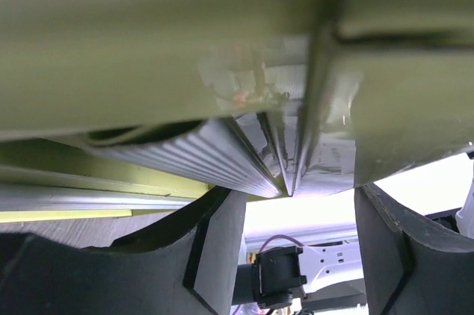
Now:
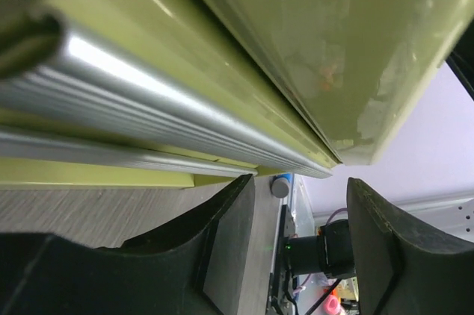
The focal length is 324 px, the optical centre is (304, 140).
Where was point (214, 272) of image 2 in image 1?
on the gripper
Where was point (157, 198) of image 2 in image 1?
[87, 228]
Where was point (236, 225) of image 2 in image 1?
on the gripper
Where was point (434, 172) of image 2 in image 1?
hidden
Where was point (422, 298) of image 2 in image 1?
on the gripper
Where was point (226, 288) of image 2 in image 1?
on the gripper
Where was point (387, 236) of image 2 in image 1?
on the gripper
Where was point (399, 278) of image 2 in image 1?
on the gripper
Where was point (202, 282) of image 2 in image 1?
on the gripper
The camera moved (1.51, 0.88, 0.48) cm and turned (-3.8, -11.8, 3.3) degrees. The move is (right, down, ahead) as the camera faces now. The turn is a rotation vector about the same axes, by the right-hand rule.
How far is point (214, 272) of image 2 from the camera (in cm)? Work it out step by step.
In image 1: it moves with the camera, so can't triangulate
Estimated depth ≈ 8.2 cm
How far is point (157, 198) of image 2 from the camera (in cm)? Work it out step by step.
In image 1: (87, 228)
Lens distortion: small
Without the rotation = (87, 228) rotated by (3.8, 11.8, -3.3) degrees = (179, 207)
Disparity in x = 179 - 157 = 22 px
Pixels from centre = 179 - 304 = -125 px
Depth = (focal length * move right - pixels from centre * move ahead) / disparity = (324 * 1.51 - (-125) * 0.48) / 22 = (489.24 - (-60)) / 22 = 549.24 / 22 = 25.0 cm
